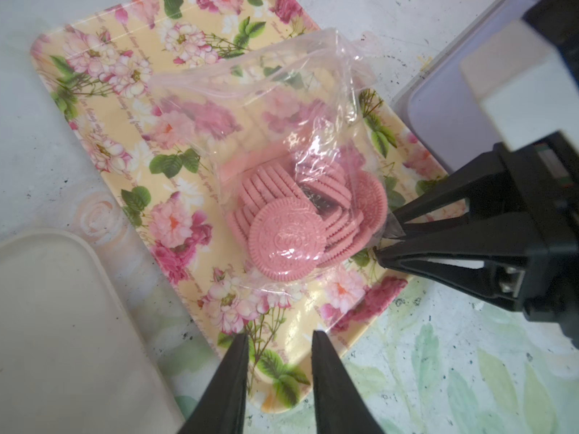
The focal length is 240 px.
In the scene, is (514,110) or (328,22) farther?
(328,22)

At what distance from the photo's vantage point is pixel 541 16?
0.253 ft

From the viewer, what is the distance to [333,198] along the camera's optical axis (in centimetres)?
15.0

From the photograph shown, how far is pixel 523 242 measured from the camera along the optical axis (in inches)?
4.52

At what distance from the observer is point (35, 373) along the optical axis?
0.448 feet

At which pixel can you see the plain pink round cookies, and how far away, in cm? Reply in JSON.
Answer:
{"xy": [283, 240], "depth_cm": 13.3}

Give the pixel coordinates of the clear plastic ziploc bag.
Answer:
(262, 112)

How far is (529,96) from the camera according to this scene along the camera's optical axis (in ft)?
0.259

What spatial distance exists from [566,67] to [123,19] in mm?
275

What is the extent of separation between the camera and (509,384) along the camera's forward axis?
18.9 cm

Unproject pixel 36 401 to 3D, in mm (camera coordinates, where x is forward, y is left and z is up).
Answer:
(134, 141, -96)

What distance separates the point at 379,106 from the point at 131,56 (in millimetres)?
215

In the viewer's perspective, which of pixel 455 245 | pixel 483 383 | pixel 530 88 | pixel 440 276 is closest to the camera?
pixel 530 88

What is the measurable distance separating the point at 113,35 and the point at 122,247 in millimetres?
168

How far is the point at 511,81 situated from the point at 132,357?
0.706 ft

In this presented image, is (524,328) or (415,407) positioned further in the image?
(524,328)

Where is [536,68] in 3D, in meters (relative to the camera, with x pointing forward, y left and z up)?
(0.073, -0.073, 0.041)

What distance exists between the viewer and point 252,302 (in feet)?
0.549

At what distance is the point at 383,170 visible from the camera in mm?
213
